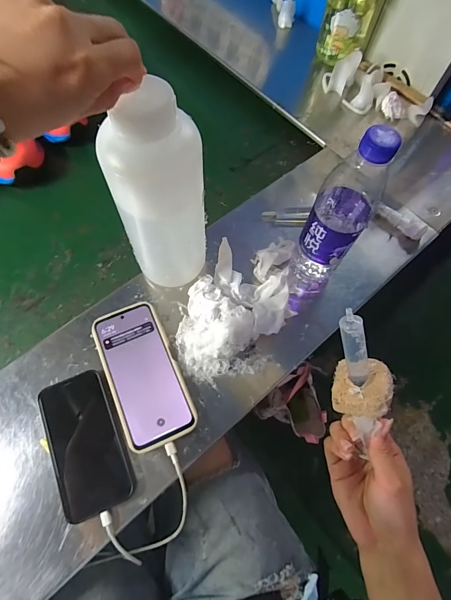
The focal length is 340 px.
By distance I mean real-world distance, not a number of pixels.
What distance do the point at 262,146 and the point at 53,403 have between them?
0.541 m

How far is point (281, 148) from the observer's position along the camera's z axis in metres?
0.630

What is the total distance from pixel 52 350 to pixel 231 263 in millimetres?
260

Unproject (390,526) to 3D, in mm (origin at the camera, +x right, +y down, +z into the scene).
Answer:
(142, 195, 292)

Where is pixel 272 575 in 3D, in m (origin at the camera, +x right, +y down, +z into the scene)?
(0.057, 0.335, 0.411)

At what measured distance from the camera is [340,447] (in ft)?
0.991

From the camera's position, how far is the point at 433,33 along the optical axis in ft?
1.870

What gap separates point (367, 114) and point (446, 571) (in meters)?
1.237

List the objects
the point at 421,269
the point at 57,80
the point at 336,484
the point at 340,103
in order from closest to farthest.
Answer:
the point at 57,80, the point at 336,484, the point at 340,103, the point at 421,269

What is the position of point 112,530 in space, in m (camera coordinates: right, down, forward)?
(-0.118, 0.240, 0.352)

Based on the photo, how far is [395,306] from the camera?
1231 mm

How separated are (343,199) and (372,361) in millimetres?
196

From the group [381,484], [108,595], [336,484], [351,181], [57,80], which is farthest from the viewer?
[351,181]

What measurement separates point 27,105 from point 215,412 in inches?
13.42

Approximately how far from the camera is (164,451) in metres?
0.387

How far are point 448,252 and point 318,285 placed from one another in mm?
1069

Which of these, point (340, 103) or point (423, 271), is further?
point (423, 271)

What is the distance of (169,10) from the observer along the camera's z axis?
1.014m

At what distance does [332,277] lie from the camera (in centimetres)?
47.9

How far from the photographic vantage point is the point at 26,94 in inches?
7.16

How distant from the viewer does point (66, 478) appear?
0.358 metres

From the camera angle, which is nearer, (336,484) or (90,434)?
(336,484)

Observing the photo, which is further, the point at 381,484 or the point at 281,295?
the point at 281,295
